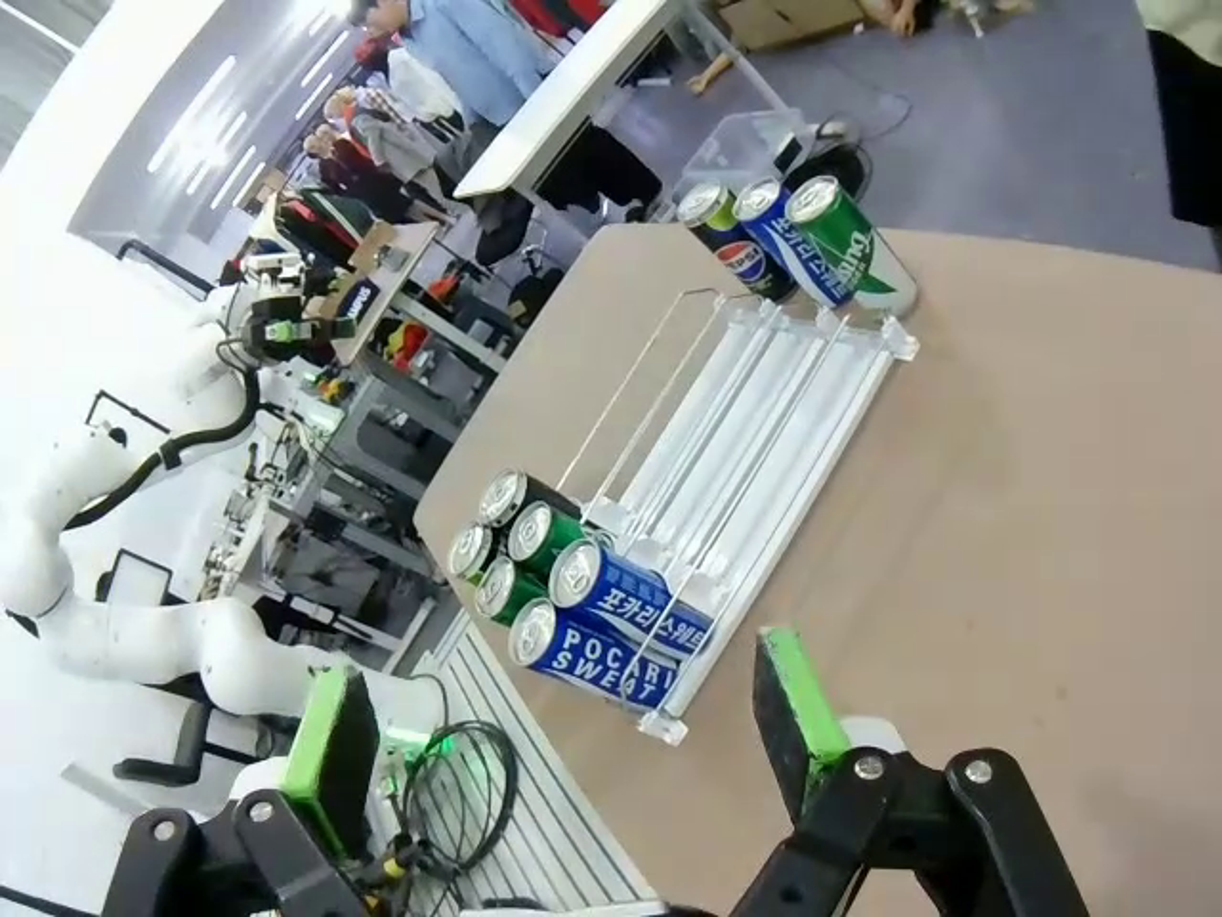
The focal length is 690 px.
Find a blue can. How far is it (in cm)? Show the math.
Pixel: (554, 644)
Opposite edges: (578, 685), (604, 631)
Size in the image = sqrt((604 - 578)^2 + (685 - 631)^2) = 60 px
Real size ≈ 4.4 cm
Distance = focal length * real size / size in the image = 690 * 4.4 / 60 = 50.6 cm
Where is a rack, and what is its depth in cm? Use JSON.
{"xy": [736, 447], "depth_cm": 62.4}
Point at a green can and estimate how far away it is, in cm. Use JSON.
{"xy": [825, 214], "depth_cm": 49.3}
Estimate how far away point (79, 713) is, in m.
2.41
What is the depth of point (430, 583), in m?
2.97
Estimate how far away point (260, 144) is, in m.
4.00
